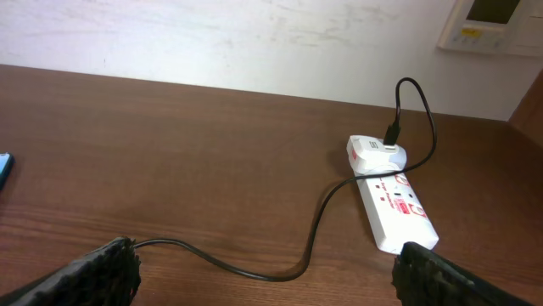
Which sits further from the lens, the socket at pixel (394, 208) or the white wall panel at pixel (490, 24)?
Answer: The white wall panel.
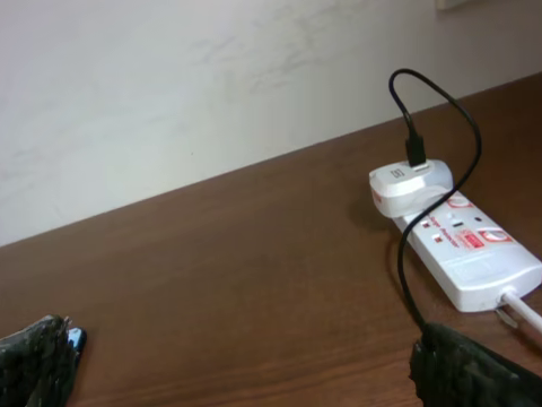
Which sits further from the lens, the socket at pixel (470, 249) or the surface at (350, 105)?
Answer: The surface at (350, 105).
